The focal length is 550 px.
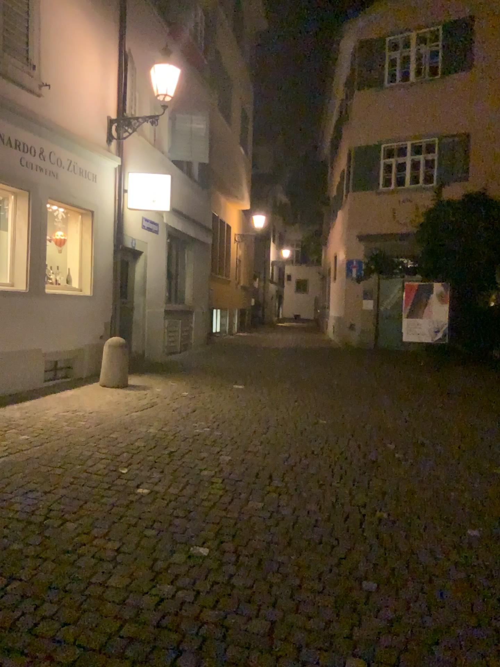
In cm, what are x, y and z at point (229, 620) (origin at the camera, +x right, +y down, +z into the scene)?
(-9, 135, 251)

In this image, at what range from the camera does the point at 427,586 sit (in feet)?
9.68

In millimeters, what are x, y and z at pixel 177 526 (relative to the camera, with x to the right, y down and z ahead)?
(-451, 1254, 3441)

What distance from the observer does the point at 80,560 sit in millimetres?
2945

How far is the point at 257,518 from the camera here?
365cm

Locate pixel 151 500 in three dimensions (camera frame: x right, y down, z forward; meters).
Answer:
(-0.68, 1.21, 3.80)

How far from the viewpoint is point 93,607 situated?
8.34 feet

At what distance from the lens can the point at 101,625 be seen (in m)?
2.42

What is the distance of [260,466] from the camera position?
4.68 m

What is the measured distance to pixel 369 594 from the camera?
282 centimetres

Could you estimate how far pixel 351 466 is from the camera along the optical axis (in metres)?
4.87

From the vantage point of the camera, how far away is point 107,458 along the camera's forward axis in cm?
454

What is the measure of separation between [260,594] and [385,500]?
5.60 ft

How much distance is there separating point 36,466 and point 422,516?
2897mm
